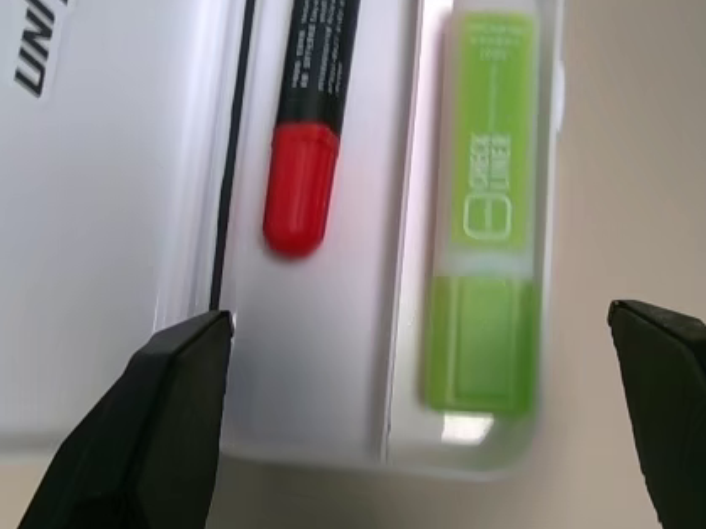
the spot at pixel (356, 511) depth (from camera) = 16.0 cm.
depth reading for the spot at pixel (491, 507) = 16.1 cm.
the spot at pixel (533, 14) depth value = 18.3 cm.
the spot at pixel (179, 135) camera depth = 16.7 cm.
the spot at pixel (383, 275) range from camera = 17.1 cm.
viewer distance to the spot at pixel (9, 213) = 12.6 cm.
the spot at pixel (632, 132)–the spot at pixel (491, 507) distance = 10.8 cm.
